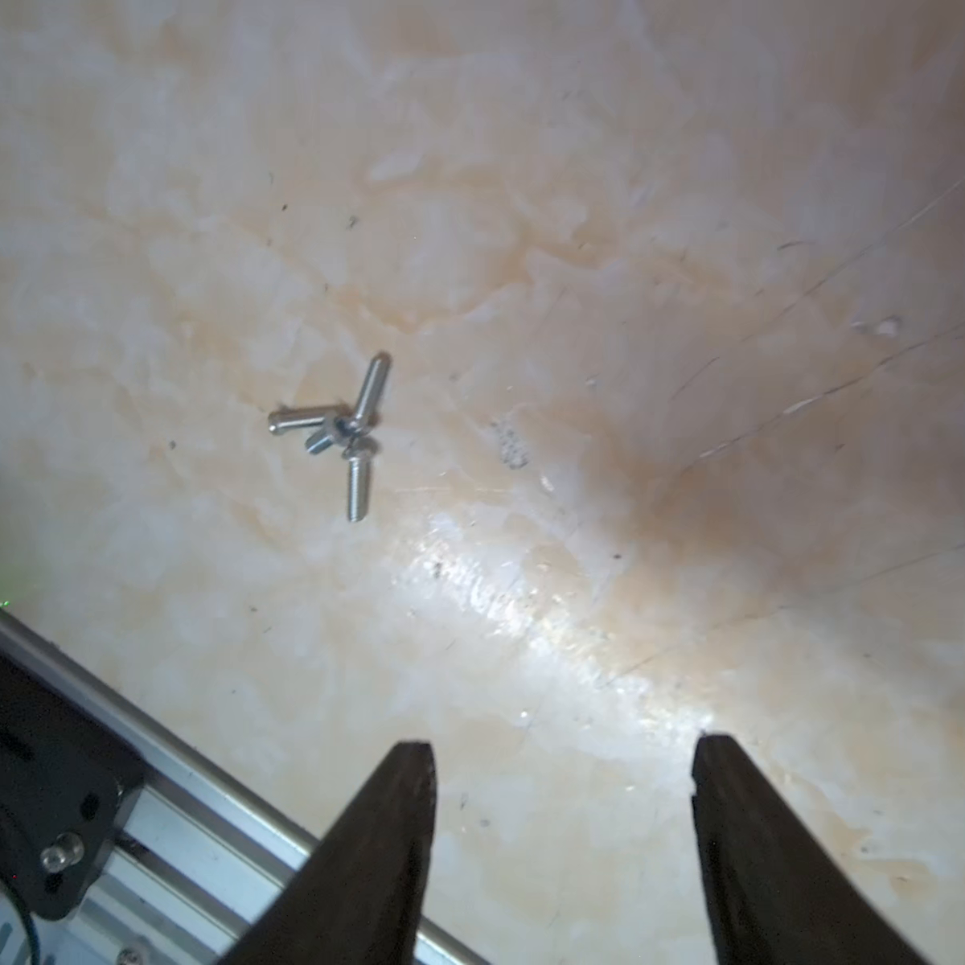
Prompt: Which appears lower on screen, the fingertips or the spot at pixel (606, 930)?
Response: In the image, the spot at pixel (606, 930) appears lower than the fingertips.

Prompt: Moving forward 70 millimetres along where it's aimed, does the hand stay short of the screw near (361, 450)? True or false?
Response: True

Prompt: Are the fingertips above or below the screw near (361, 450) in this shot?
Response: The fingertips appear below the screw near (361, 450) in the shot.

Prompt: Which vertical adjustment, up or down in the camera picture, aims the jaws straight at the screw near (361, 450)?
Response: Should be up.

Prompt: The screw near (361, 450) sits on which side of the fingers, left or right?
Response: Should be left.

